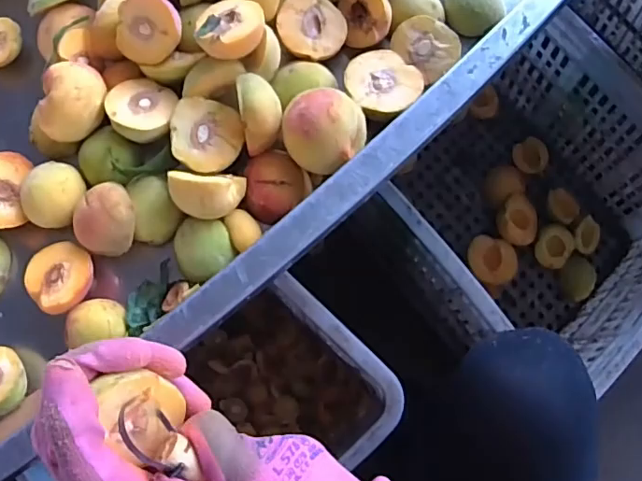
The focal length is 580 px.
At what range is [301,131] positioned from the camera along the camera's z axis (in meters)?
0.412

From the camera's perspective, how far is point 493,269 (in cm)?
78.6

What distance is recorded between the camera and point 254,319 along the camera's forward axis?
2.463 ft

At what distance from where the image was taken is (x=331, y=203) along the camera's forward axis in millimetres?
402

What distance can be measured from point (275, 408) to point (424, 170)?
0.412 meters

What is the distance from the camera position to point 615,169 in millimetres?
753

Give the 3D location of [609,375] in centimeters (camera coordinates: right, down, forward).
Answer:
(31.1, 14.0, 54.1)

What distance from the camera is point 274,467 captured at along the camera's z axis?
0.284 metres

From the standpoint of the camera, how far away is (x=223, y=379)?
2.366ft

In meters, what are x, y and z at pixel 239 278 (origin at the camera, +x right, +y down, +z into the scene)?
(-0.056, 0.026, 0.393)

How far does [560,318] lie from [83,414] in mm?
731

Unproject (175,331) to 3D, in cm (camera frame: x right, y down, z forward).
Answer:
(-9.8, 6.3, 38.1)

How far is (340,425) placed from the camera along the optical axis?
0.690 metres

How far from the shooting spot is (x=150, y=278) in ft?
1.452
